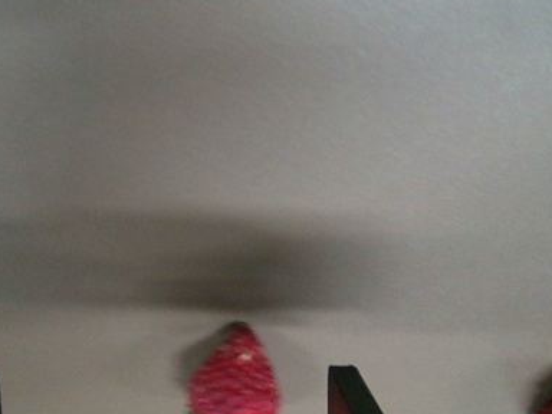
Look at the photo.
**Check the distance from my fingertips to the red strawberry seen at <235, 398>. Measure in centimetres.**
3.1 cm.

